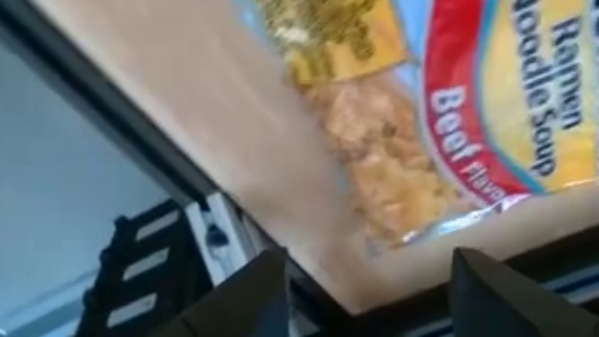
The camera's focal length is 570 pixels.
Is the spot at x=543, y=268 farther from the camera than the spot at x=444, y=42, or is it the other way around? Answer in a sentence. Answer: Looking at the spot at x=543, y=268 and the spot at x=444, y=42, the one further back is the spot at x=543, y=268.
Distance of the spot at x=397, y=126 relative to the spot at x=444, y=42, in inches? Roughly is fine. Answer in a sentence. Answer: distance from the spot at x=444, y=42 to the spot at x=397, y=126 is roughly 1 in
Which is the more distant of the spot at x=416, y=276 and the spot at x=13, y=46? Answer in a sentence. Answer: From the camera's viewpoint, the farther of the spot at x=416, y=276 and the spot at x=13, y=46 is the spot at x=416, y=276.
